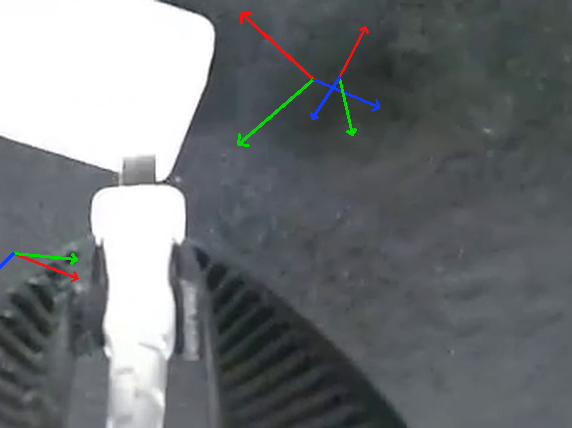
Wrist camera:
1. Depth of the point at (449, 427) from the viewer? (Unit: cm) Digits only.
22.5
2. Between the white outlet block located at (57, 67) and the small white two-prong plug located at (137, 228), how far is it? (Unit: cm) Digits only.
3.3
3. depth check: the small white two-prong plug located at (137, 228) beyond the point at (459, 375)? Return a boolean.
False
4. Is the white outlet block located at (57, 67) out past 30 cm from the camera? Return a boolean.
False
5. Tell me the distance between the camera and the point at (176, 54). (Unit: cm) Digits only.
13.5
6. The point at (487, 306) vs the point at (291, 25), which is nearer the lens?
point at (291, 25)
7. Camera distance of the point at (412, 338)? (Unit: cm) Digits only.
20.2
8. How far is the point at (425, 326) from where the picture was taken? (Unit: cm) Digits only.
20.0
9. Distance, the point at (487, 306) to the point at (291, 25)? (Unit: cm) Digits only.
9.0
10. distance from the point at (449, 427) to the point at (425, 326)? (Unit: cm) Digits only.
4.2
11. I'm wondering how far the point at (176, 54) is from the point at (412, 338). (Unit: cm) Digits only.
10.4
